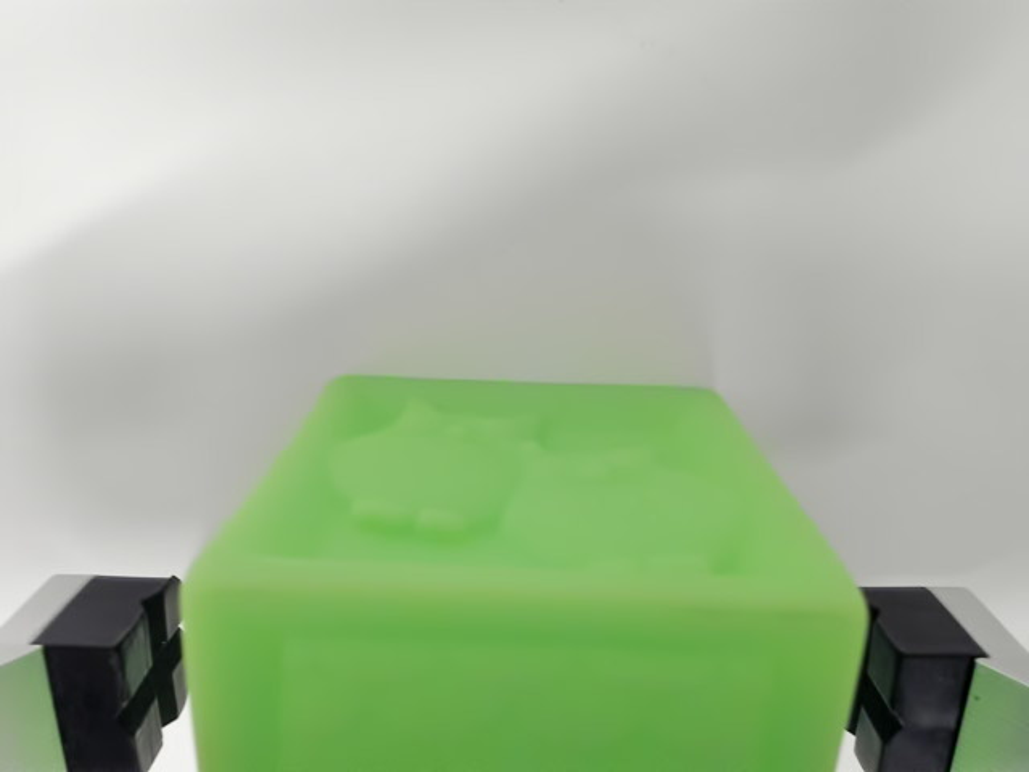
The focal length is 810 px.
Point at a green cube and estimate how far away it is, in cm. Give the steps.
Location: (476, 574)
Endpoints: (190, 574), (846, 574)
Apparent size = 846 − 190 = 656 px
Physical size ≈ 5.6 cm
Depth = focal length × physical size ÷ apparent size = 810 × 5.6 ÷ 656 = 6.9 cm
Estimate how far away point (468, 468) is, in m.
0.09
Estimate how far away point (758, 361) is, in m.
0.11
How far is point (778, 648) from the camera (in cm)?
6.8
